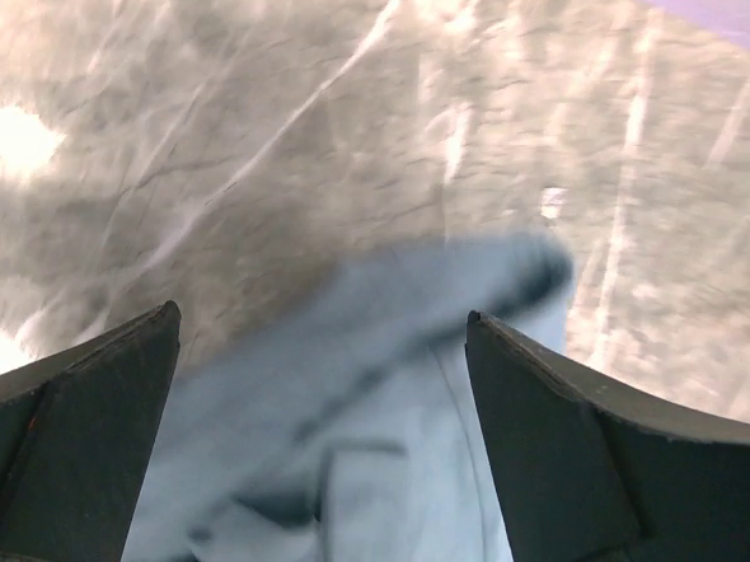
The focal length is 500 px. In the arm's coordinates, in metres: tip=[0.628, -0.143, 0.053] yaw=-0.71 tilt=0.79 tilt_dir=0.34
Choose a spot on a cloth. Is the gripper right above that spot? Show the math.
Cloth: pixel (324, 441)
Where the gripper would land: (287, 293)
Offset right in the image ~ 0.015 m
Offset up in the image ~ -0.064 m
Image right, in the arm's axes = (cos(yaw), sin(yaw)) = (cos(-0.71), sin(-0.71)) = (0.758, -0.652)
Image up, in the arm's axes = (-sin(yaw), cos(yaw)) = (0.652, 0.758)
Move = offset right * image right + offset up * image up = 0.015 * (0.758, -0.652) + (-0.064) * (0.652, 0.758) = (-0.030, -0.058) m
Goal = tip + move = (0.628, -0.143) + (-0.030, -0.058) = (0.598, -0.201) m
Distance to move = sqrt((-0.030)**2 + (-0.058)**2) = 0.065 m
Lined up (within 0.02 m)? 0.065 >= 0.02, so no
